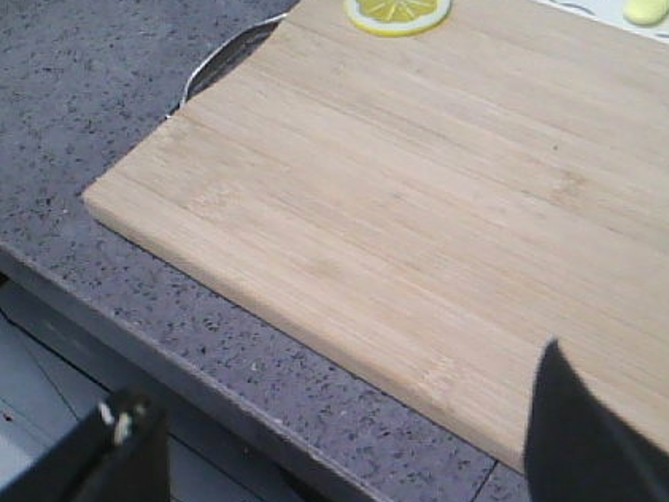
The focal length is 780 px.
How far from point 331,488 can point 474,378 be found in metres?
0.069

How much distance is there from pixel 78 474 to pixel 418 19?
0.372 meters

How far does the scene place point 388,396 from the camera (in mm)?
310

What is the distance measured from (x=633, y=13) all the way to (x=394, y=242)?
212 mm

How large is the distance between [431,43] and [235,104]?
4.30 inches

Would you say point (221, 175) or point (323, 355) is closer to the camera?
point (323, 355)

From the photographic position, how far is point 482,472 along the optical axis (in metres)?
0.290

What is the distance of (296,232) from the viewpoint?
0.342 metres

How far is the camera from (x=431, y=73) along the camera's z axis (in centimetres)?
39.9

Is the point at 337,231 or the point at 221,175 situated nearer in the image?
the point at 337,231

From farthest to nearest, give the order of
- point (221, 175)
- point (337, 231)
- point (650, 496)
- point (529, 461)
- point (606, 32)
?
point (606, 32) → point (221, 175) → point (337, 231) → point (529, 461) → point (650, 496)

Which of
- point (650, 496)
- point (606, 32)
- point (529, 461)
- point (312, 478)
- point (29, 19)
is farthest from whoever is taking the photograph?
point (29, 19)

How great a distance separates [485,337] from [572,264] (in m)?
0.052

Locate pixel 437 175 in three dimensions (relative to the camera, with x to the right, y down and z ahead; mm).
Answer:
(47, -35, 358)

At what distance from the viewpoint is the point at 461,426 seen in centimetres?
29.1

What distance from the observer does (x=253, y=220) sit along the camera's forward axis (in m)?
0.348

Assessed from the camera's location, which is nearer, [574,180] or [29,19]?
[574,180]

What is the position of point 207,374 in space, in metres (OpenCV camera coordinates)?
(-0.052, 0.050, 0.319)

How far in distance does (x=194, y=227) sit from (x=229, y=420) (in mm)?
86

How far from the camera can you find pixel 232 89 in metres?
0.399

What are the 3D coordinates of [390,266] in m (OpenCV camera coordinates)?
(0.023, 0.006, 0.329)

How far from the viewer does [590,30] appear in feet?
1.352

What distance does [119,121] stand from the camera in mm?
412
